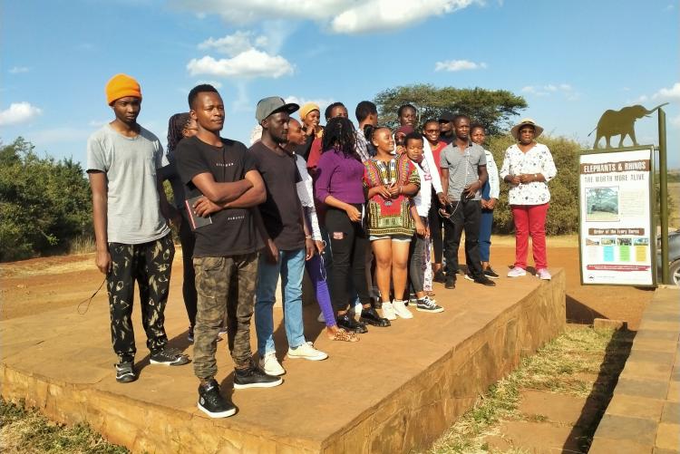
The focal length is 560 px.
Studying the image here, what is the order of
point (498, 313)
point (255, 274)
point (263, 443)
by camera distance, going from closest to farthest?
1. point (263, 443)
2. point (255, 274)
3. point (498, 313)

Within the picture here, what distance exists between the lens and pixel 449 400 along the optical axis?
3.67m

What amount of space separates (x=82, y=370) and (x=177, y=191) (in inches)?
52.1

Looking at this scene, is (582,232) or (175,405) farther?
(582,232)

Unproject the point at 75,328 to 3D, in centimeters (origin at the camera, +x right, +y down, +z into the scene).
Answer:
(-227, 87, 483)

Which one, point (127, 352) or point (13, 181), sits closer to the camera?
point (127, 352)

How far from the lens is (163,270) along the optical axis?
347 centimetres

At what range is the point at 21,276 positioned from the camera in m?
12.3

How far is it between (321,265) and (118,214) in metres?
1.38

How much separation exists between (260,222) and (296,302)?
2.37 ft

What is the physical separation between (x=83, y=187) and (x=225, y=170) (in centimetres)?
1816

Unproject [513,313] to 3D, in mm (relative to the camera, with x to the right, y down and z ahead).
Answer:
(1559, 781, 5043)

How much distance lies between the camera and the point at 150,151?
11.2 ft

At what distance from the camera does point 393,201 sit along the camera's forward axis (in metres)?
4.48

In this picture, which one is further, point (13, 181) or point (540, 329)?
point (13, 181)

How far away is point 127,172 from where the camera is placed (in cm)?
329

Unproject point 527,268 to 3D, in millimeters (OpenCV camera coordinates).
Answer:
(2262, 504, 6785)

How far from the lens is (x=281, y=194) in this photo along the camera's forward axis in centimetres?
347

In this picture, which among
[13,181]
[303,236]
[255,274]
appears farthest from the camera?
[13,181]

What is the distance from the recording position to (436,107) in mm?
31969

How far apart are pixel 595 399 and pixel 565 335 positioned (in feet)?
7.70

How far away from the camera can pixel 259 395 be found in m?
2.99

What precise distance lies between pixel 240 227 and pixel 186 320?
2319 mm
